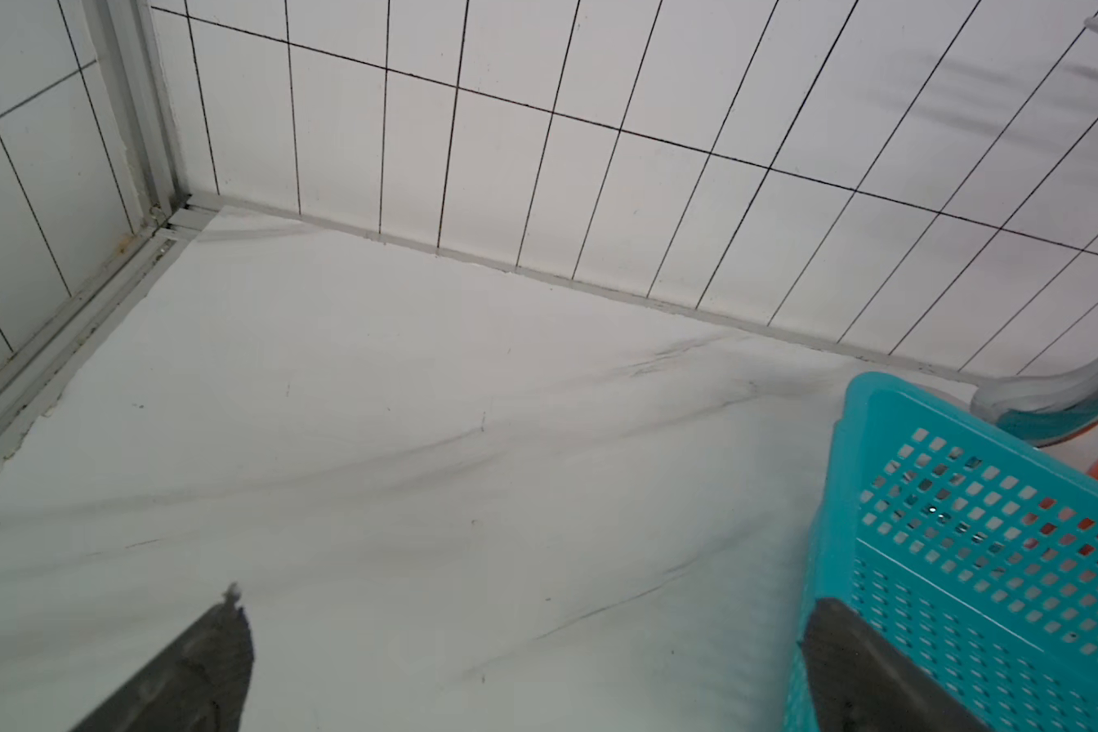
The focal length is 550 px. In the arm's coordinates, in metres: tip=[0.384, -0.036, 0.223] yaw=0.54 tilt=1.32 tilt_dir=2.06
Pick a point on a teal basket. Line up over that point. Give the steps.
Teal basket: pixel (1084, 621)
Where the gripper would land: below the image
Error right in the image ≈ 0.392 m
Error up in the image ≈ 0.094 m
Image right, in the arm's axes = (cos(yaw), sin(yaw)) = (cos(0.54), sin(0.54)) = (0.858, 0.514)
Image up, in the arm's axes = (-sin(yaw), cos(yaw)) = (-0.514, 0.858)
Move = error right · image right + error up · image up = 0.392 · (0.858, 0.514) + 0.094 · (-0.514, 0.858) = (0.288, 0.282) m
New position = tip + move = (0.384, -0.036) + (0.288, 0.282) = (0.672, 0.246) m
Distance to move = √(0.288² + 0.282²) = 0.403 m
Lined up already (within 0.02 m)? 0.403 ≥ 0.02, so no
